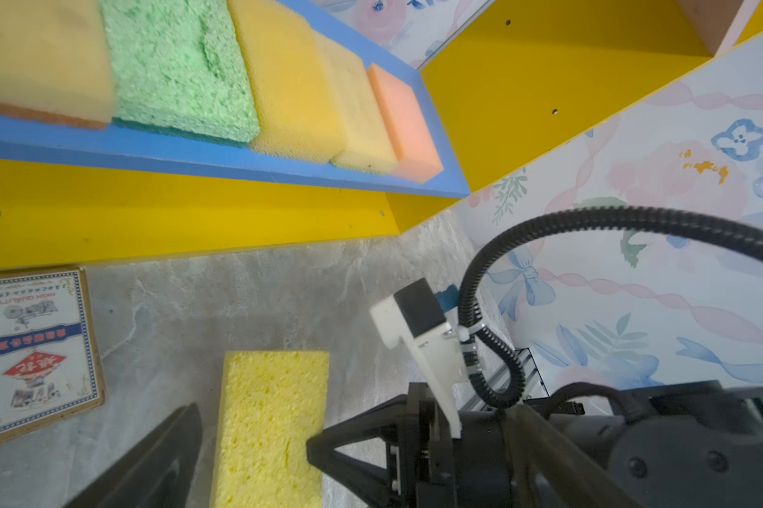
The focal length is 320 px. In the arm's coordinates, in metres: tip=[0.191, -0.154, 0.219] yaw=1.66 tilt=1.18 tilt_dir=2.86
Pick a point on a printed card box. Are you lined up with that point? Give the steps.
Printed card box: at (26, 347)
Where the gripper would land if it went straight down: (160, 447)
Gap right in the picture ≈ -0.086 m
Gap up in the picture ≈ 0.046 m
Picture right, in the arm's axes = (cos(yaw), sin(yaw)) = (cos(1.66), sin(1.66)) = (-0.089, 0.996)
Picture up, in the arm's axes = (-sin(yaw), cos(yaw)) = (-0.996, -0.089)
Move = gap right * picture right + gap up * picture up = -0.086 * (-0.089, 0.996) + 0.046 * (-0.996, -0.089) = (-0.038, -0.090) m
Target = tip + move = (0.191, -0.154) + (-0.038, -0.090) = (0.153, -0.244) m
Distance to move = sqrt((-0.038)^2 + (-0.090)^2) = 0.098 m
Lined up (within 0.02 m)? 0.098 >= 0.02, so no
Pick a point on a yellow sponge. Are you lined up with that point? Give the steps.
Yellow sponge: at (267, 482)
Where the gripper would land if it went straight down: (160, 447)
Gap right in the picture ≈ 0.061 m
Gap up in the picture ≈ -0.019 m
Picture right, in the arm's axes = (cos(yaw), sin(yaw)) = (cos(1.66), sin(1.66)) = (-0.089, 0.996)
Picture up, in the arm's axes = (-sin(yaw), cos(yaw)) = (-0.996, -0.089)
Move = gap right * picture right + gap up * picture up = 0.061 * (-0.089, 0.996) + (-0.019) * (-0.996, -0.089) = (0.013, 0.062) m
Target = tip + move = (0.191, -0.154) + (0.013, 0.062) = (0.204, -0.092) m
Distance to move = sqrt(0.013^2 + 0.062^2) = 0.063 m
Lined up (within 0.02 m)? 0.063 >= 0.02, so no
